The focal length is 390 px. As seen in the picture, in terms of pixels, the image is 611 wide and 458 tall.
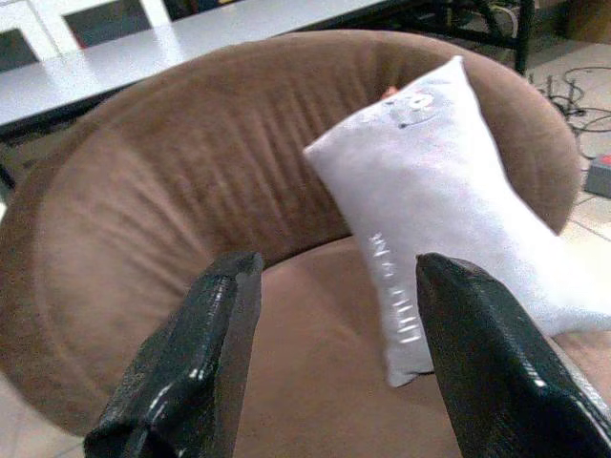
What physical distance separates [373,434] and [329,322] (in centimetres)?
17.1

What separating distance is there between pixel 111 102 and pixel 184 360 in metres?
0.70

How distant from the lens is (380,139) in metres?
0.54

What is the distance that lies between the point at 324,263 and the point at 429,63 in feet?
1.26

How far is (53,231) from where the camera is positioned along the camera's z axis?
0.51m

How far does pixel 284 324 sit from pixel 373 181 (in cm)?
26.0

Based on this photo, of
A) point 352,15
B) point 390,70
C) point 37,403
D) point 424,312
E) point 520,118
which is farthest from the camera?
point 352,15

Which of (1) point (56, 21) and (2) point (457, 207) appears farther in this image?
(1) point (56, 21)

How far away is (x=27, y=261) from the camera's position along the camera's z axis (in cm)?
47.9

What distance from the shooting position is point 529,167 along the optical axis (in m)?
0.57

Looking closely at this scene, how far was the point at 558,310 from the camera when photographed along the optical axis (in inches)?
16.77

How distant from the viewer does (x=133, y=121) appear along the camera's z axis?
62.0 cm

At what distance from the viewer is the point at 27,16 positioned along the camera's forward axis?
1.12 metres

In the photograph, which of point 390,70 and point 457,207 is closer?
point 457,207

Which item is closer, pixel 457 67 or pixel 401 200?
pixel 401 200

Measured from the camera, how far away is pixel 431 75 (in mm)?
572

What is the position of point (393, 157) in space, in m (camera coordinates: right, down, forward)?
(0.112, -0.098, 0.523)

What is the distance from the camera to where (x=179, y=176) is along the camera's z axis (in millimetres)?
634

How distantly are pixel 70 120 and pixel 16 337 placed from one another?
0.44m

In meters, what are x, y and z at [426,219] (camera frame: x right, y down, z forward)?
(0.143, -0.014, 0.482)

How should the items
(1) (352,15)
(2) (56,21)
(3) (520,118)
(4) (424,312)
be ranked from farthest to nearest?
(2) (56,21) → (1) (352,15) → (3) (520,118) → (4) (424,312)

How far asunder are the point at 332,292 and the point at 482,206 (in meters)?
0.28

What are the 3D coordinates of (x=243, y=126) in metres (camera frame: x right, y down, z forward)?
(-0.114, -0.178, 0.662)
